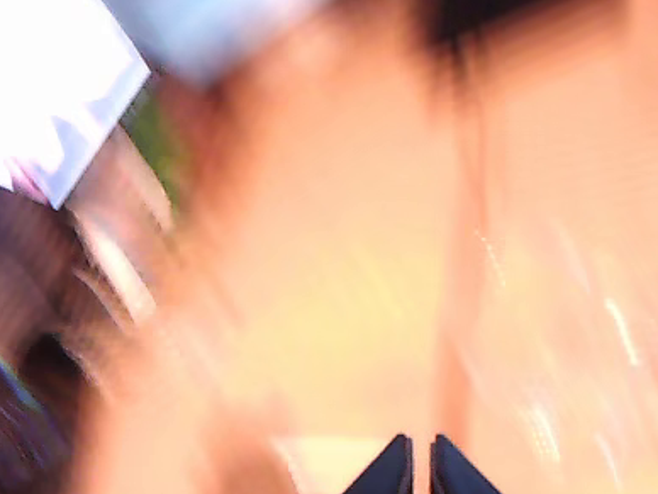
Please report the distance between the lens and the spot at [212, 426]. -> It's about 0.611 m away.
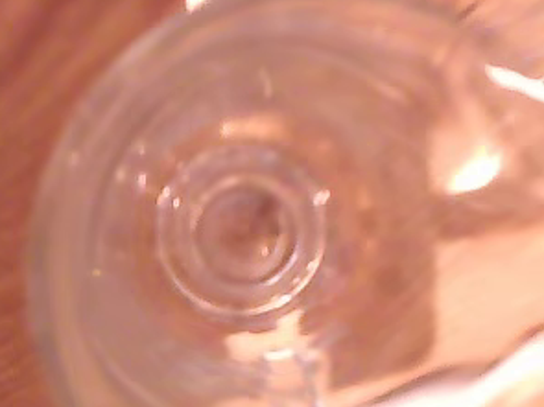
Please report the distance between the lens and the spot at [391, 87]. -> It's about 0.203 m away.
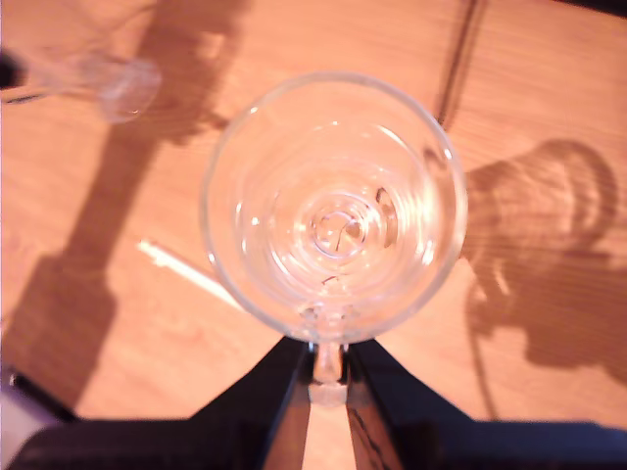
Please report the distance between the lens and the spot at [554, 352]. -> It's about 0.265 m away.
